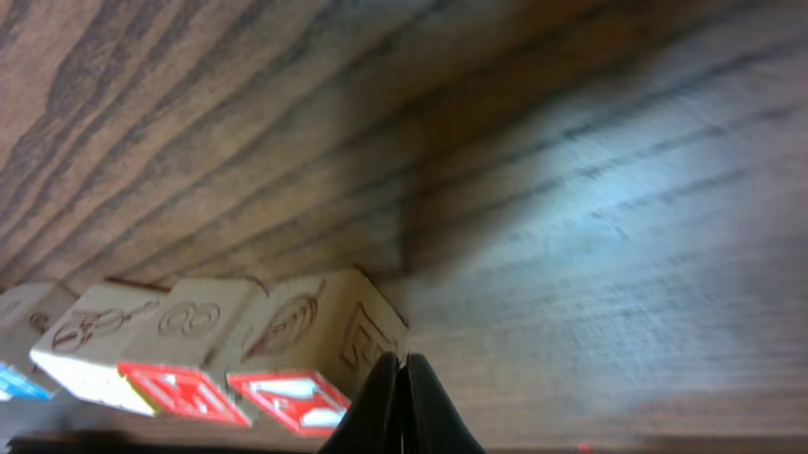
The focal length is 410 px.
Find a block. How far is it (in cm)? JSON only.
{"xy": [77, 352], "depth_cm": 11.8}
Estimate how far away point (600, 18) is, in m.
0.058
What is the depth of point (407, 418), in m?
0.077
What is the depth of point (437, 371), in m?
0.133
